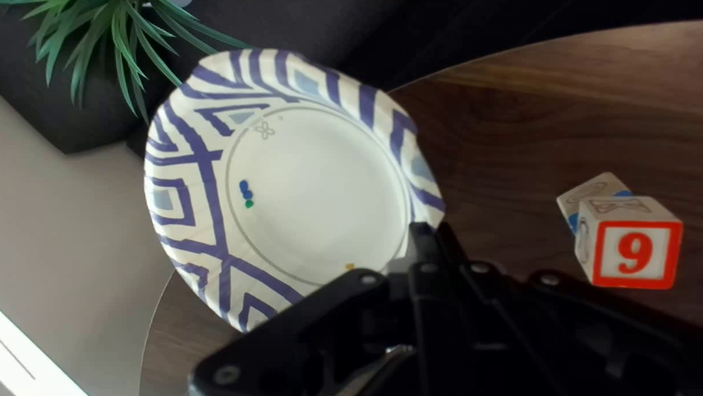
range the surface at x=68, y=223 to the surface at x=531, y=94 - 35.6 in
the surface at x=436, y=214 z-depth - 6.4 in
camera range to the plate located at x=319, y=189 - 8.7 in
range to the surface at x=68, y=223 - 32.8 in
lens-to-surface at x=531, y=94 distance - 8.5 in
depth difference (the surface at x=31, y=376 farther than the surface at x=285, y=204) - 18.7 in
Euclidean distance the surface at x=402, y=247 to the plate located at x=319, y=189 - 2.1 in
lens-to-surface at x=481, y=130 distance - 8.9 in
